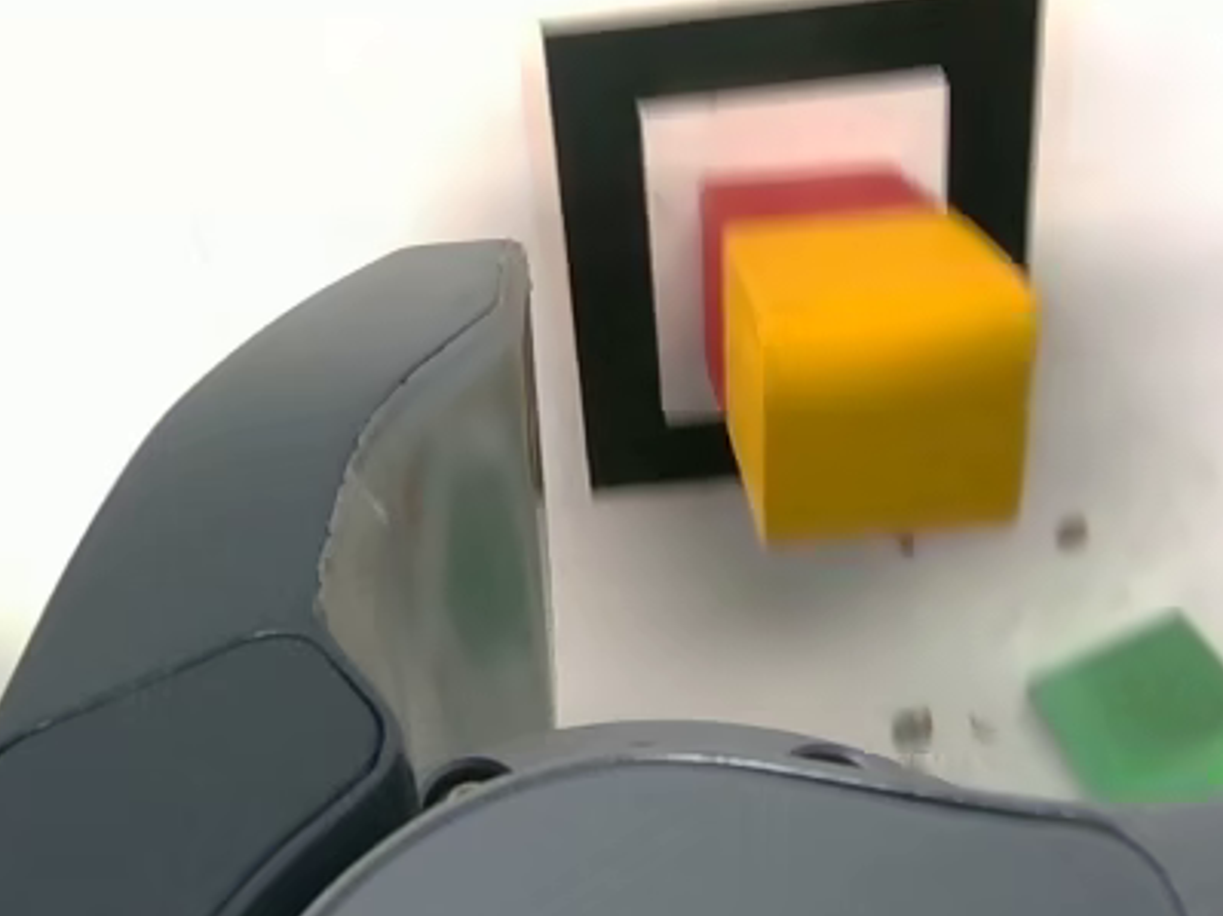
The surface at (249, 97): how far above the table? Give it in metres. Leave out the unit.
0.00

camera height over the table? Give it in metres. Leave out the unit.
0.24

